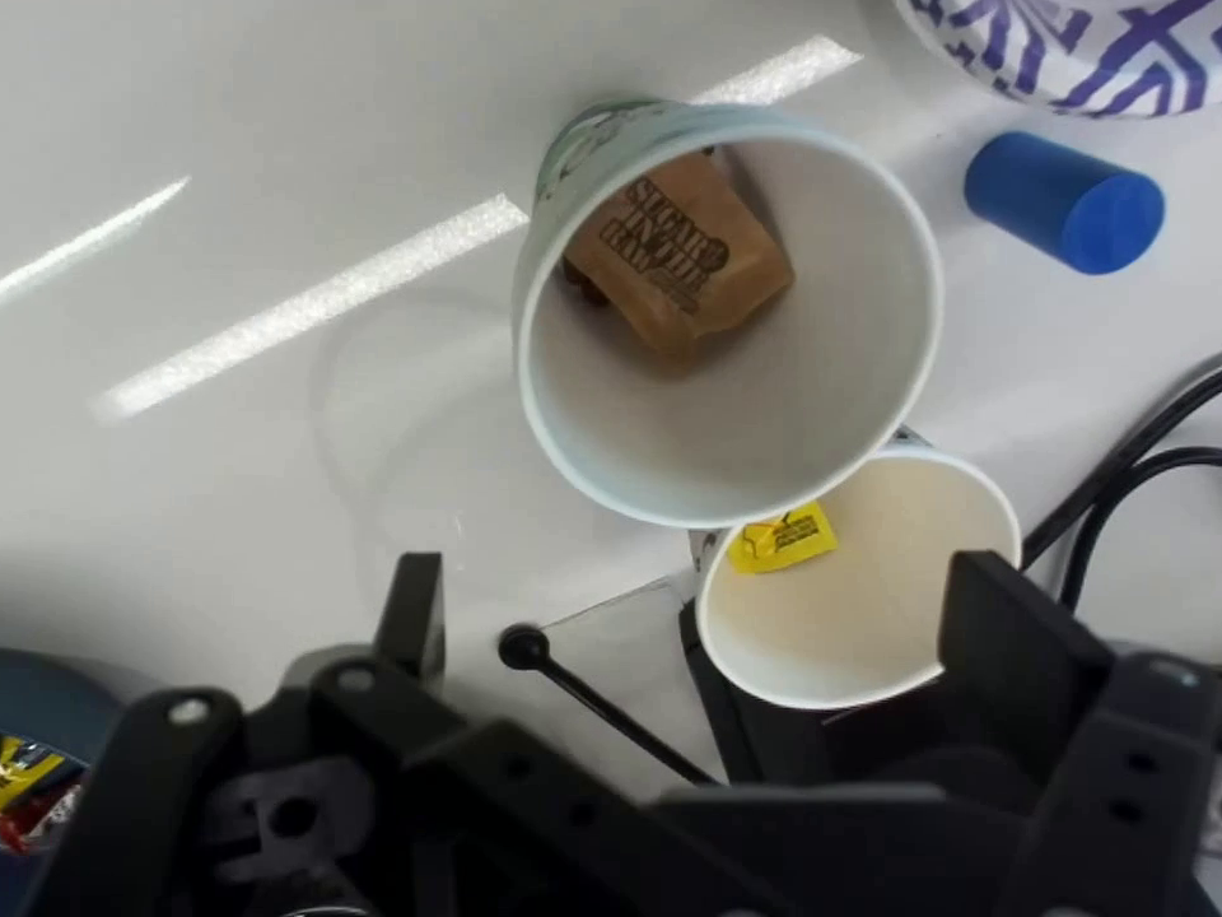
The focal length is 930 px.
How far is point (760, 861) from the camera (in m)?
0.09
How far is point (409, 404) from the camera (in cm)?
34.2
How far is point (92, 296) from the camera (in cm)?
31.5
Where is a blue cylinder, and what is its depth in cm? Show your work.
Location: (1059, 203)
Edges: (967, 172), (1155, 238)
Span in pixels = √((1155 - 967)² + (238 - 172)²) = 199 px
Actual span ≈ 6.2 cm
Depth = focal length × actual span / span in pixels = 930 × 6.2 / 199 = 29.0 cm
